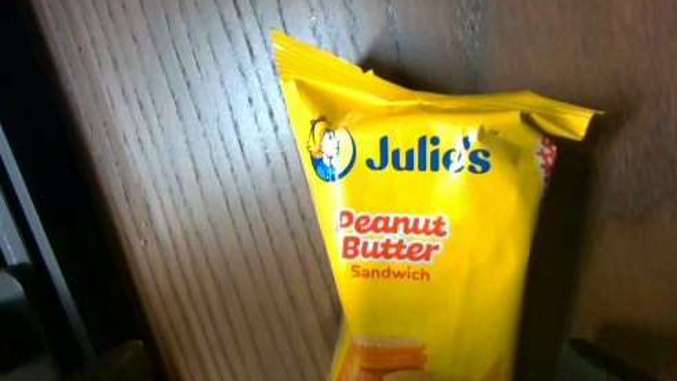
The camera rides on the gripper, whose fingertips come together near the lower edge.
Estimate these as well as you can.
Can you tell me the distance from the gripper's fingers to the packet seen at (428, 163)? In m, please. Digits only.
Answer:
0.047
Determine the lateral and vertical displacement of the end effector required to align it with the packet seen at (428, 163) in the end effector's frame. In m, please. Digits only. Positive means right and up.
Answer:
[0.015, 0.044]
